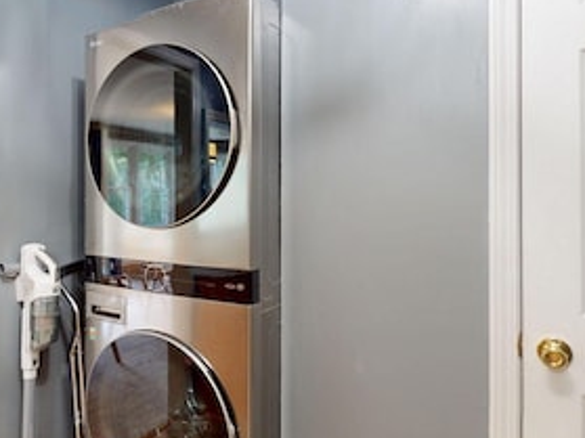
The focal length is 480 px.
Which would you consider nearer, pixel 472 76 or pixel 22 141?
pixel 472 76

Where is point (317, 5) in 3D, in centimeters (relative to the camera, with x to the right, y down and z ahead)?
(5, -65, 149)

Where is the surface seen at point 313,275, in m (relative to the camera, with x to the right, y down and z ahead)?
(0.04, 0.17, 1.53)

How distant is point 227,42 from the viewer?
1.38 metres

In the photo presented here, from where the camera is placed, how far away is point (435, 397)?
1.43 meters

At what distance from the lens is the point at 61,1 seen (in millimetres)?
1785

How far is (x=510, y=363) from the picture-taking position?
1.37m

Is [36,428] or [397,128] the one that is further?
[36,428]

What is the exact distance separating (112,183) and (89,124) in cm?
24

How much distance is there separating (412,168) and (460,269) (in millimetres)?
284

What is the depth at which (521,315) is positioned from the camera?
53.8 inches

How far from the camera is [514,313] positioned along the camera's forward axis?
136 cm

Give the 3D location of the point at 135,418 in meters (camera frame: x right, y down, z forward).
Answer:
(-0.55, 0.68, 1.60)

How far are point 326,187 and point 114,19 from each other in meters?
1.35

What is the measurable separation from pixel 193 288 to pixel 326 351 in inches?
17.0

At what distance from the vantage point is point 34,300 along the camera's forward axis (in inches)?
61.3

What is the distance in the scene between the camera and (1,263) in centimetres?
159

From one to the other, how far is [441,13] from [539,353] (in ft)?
2.88

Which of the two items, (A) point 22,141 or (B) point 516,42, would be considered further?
(A) point 22,141

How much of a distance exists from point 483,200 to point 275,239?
56cm

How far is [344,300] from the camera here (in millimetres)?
1496
